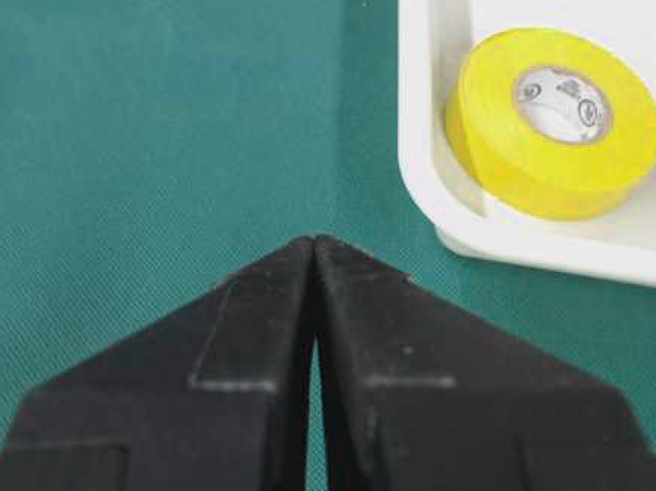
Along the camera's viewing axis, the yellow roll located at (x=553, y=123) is 338 mm out.
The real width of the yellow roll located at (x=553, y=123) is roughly 70 mm.
